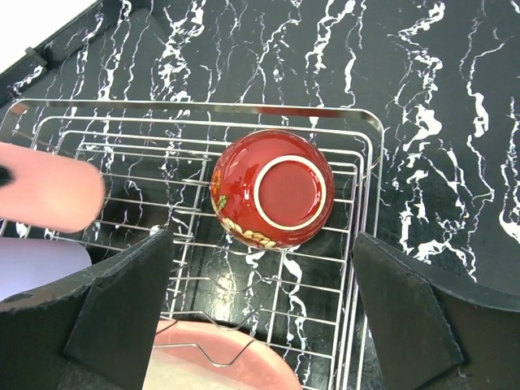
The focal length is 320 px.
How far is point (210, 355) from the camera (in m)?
0.279
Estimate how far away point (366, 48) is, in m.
0.395
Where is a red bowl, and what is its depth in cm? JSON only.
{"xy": [271, 180], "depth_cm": 24.8}
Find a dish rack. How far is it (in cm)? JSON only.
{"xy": [154, 150], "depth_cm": 42.9}
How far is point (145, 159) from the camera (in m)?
0.429
